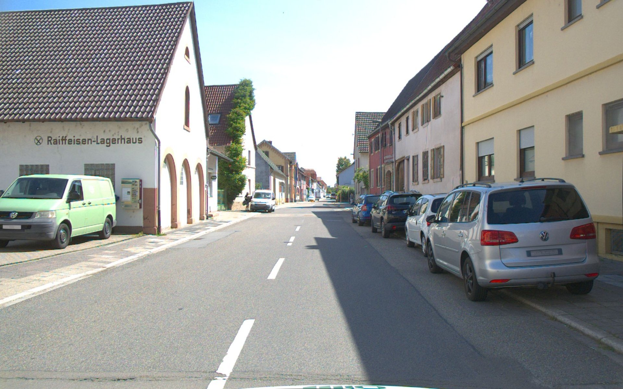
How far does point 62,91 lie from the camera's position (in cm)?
2001

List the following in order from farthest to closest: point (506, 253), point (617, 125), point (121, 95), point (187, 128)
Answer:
point (187, 128) > point (121, 95) > point (617, 125) > point (506, 253)

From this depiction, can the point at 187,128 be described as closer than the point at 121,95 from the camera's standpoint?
No

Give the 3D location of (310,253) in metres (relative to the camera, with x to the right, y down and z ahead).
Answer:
(-0.15, 1.49, 13.24)

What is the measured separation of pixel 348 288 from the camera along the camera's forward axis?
834 cm

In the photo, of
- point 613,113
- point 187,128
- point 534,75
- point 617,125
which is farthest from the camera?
point 187,128

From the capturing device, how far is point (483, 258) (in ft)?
23.7

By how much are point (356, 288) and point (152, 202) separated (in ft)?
41.4

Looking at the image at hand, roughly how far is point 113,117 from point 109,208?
3.38 metres

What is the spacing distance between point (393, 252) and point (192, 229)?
11207 millimetres

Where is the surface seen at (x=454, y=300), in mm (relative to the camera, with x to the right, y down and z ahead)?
(2023, 1532, 7712)

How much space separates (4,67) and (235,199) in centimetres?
2527

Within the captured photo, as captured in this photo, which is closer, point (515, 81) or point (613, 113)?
point (613, 113)

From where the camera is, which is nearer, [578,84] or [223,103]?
[578,84]

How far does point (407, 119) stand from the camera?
31365mm

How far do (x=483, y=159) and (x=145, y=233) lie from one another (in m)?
12.6

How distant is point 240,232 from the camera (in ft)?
66.9

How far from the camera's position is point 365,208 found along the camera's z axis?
24131mm

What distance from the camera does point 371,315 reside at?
6.71 metres

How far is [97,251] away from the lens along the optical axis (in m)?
13.8

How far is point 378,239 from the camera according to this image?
17.3 meters

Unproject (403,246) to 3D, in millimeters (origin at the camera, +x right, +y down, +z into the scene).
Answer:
(2501, 1528, 15141)

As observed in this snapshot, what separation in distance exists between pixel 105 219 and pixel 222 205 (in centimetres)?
2547
